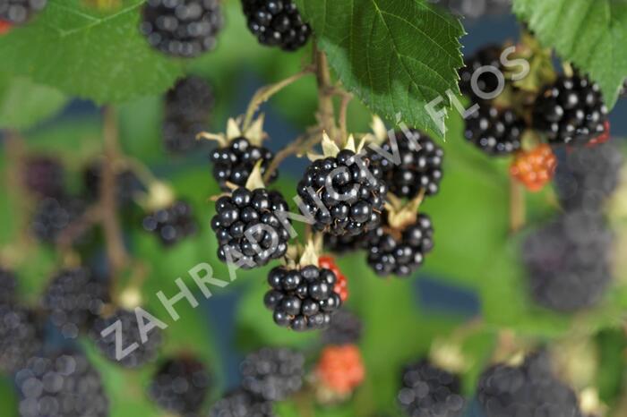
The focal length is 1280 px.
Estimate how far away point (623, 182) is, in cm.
30.8
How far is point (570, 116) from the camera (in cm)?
22.2
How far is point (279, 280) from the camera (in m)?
0.207
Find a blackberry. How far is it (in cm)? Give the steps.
Position in the image: (569, 261)
Endpoints: (552, 309), (586, 213)
Size in the image = sqrt((586 - 552)^2 + (309 - 213)^2) = 102 px
Physical size ≈ 2.2 cm
Distance from the camera = focal length * physical size / size in the image = 1280 * 2.2 / 102 = 27.6 cm
